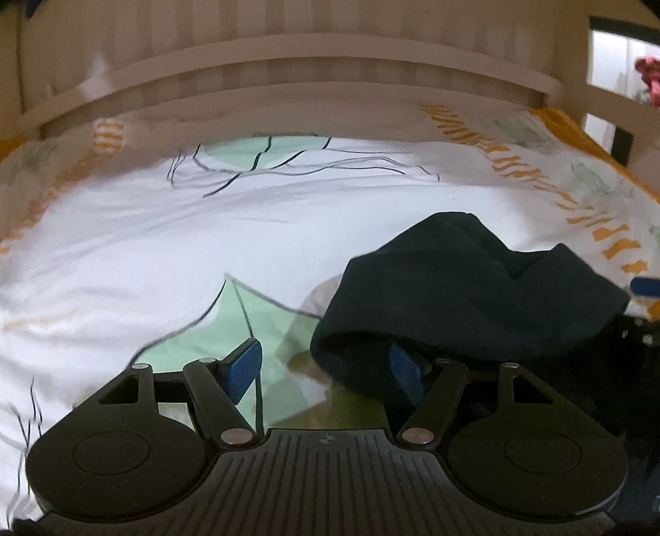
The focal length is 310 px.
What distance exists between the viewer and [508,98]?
0.74 metres

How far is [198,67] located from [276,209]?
0.63 meters

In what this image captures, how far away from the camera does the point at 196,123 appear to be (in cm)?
58.2

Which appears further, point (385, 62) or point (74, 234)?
point (385, 62)

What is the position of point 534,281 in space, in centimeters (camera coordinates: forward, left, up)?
(16.4, -13.3, -0.3)

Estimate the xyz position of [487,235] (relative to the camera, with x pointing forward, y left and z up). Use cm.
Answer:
(20.2, -11.9, 3.1)

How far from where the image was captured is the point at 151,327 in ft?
0.62

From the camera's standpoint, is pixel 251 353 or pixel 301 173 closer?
pixel 251 353

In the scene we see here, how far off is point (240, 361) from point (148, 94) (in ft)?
2.79

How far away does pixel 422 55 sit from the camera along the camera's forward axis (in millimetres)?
646

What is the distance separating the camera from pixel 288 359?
17.5 centimetres

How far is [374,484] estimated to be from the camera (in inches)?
1.85

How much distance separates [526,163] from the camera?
44.2 centimetres

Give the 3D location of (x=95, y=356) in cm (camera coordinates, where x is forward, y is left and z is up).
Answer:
(16.4, 16.0, -5.5)

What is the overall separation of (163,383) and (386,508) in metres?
0.07

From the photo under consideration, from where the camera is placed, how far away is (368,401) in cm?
15.2

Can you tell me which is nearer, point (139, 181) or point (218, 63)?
point (139, 181)

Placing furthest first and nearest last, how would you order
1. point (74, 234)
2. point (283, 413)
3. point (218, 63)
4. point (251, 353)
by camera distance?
point (218, 63), point (74, 234), point (283, 413), point (251, 353)

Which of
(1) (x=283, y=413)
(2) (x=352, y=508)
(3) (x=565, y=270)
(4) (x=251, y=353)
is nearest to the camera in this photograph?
(2) (x=352, y=508)

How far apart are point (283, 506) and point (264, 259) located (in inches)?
8.11

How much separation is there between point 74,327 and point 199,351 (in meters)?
0.12

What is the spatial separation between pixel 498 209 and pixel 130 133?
0.76 meters

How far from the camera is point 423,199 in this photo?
0.923 feet
